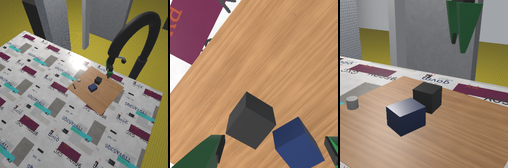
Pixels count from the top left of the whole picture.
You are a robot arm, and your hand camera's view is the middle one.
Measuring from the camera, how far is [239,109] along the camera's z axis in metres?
0.25

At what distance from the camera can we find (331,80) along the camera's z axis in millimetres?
264

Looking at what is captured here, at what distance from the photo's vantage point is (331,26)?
23.8cm

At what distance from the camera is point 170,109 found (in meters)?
0.28

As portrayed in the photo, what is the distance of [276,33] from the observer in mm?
241

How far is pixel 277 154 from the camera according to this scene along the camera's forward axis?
0.31m

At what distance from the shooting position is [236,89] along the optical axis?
26.8 cm

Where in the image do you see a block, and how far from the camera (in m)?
(297, 146), 0.255 m

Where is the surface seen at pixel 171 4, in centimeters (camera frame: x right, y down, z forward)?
(-9.7, -9.3, 22.9)

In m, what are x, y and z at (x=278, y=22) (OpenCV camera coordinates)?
(0.031, -0.075, 0.236)

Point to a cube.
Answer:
[250,121]

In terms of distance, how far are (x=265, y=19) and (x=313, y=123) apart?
0.547 feet

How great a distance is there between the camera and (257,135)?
0.24 meters
